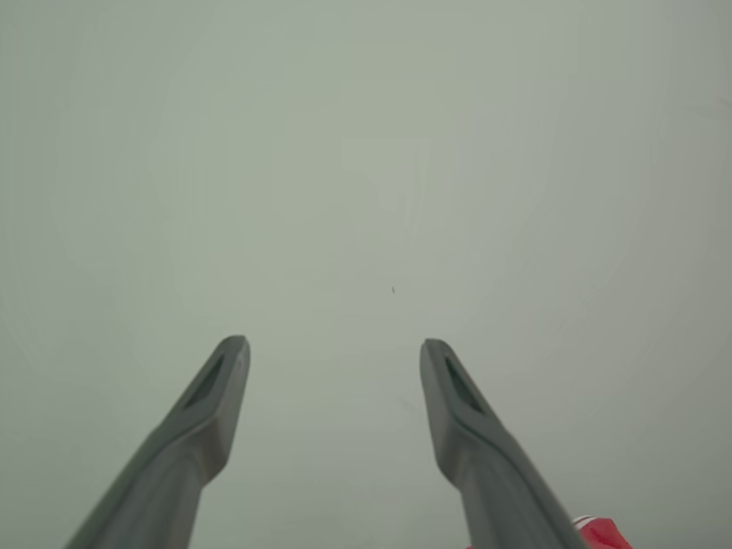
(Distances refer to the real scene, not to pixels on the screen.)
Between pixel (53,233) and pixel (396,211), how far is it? A straight line from pixel (396,211) to pixel (53,233) would be 471 millimetres long.
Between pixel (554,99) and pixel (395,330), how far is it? A straight line from pixel (395,330) to pixel (554,99) would be 351 millimetres long.
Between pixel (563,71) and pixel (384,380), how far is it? A straight line from pixel (384,380) to pixel (563,71) would be 452 millimetres long.
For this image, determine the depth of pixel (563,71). In this image, the depth of pixel (563,71) is roughly 574 millimetres.
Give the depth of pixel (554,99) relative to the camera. The distance from the camera to pixel (554,99) is 577 millimetres.
